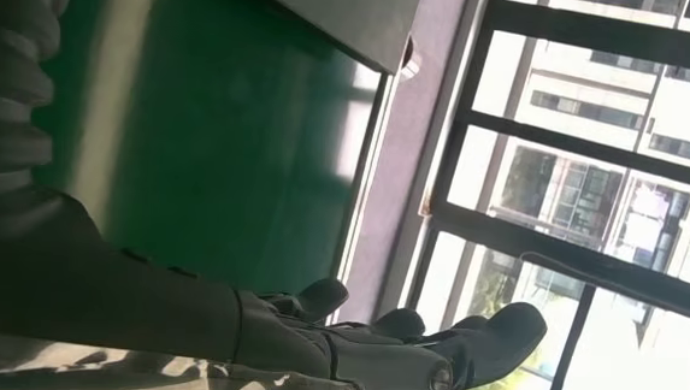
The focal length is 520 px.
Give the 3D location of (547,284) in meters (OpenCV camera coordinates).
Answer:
(1.012, 0.449, 2.493)

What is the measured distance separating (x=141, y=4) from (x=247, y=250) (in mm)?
302

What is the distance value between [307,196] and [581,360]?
2205mm

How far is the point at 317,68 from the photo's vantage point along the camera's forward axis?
61.8 cm

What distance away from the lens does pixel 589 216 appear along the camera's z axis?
7.982ft

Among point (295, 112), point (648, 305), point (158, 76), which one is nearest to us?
point (158, 76)

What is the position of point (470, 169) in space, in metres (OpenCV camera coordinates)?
(0.679, -0.140, 2.742)

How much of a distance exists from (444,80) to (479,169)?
0.51 meters

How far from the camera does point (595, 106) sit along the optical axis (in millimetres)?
2478

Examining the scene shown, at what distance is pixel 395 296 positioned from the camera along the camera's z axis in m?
2.73

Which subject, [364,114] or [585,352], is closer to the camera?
[364,114]

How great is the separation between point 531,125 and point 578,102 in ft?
0.85

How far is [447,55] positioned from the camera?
8.634 feet

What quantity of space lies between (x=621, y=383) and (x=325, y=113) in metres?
2.29

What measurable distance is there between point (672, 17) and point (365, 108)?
241.2cm

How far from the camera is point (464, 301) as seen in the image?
2712mm

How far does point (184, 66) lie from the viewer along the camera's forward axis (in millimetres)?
450

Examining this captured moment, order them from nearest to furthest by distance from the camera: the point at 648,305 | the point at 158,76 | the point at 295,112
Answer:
1. the point at 158,76
2. the point at 295,112
3. the point at 648,305

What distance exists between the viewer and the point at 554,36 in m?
2.59

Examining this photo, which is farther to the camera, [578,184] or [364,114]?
[578,184]

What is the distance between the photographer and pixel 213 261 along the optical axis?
0.57 metres

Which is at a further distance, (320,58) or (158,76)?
(320,58)

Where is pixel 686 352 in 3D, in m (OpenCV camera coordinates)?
(1.524, 0.704, 2.143)
